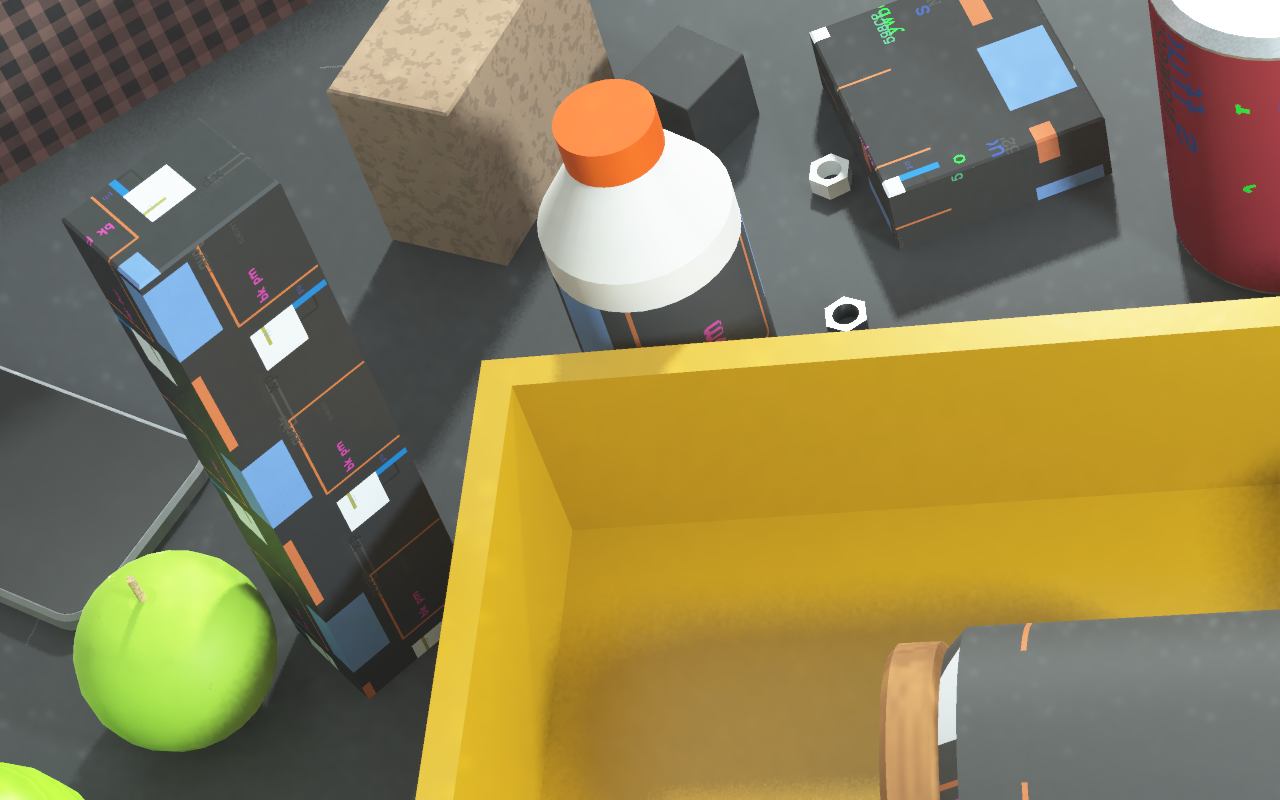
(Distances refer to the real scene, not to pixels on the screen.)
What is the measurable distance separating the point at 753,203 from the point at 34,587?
10.43 inches

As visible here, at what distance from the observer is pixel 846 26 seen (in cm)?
92.9

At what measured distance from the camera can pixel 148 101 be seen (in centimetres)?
102.6

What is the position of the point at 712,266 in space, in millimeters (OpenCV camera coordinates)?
(21, -39, 804)

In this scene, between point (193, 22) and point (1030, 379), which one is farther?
point (193, 22)

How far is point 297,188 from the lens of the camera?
0.98 metres

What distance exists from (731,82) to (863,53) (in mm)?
45

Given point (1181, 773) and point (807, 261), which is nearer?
point (1181, 773)

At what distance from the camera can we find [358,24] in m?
1.03

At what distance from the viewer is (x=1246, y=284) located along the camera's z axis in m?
0.85

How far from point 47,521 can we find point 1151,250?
363mm

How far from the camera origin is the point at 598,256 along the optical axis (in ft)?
2.61

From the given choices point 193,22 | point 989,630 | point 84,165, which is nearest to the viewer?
point 989,630

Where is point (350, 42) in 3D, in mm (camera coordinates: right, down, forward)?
(-106, -131, 1021)

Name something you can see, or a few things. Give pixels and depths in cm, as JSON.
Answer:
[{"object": "nut", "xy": [827, 169], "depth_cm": 92.3}]

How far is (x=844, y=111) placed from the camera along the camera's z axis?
912mm

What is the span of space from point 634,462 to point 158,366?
15.4cm

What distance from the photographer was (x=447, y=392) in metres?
0.90
